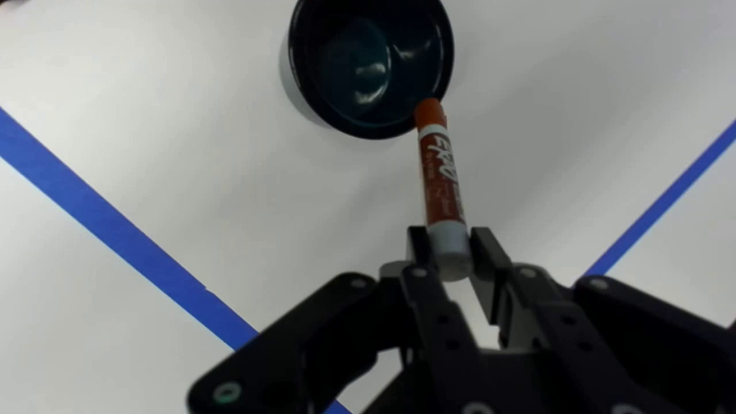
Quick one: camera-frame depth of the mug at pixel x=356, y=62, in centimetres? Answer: 30.7 cm.
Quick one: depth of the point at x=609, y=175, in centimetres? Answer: 44.6 cm.
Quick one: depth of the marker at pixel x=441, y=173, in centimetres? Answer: 18.1 cm.
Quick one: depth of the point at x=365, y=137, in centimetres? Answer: 25.3 cm.
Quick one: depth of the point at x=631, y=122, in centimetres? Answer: 44.0 cm.
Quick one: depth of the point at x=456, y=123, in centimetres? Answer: 37.6 cm.
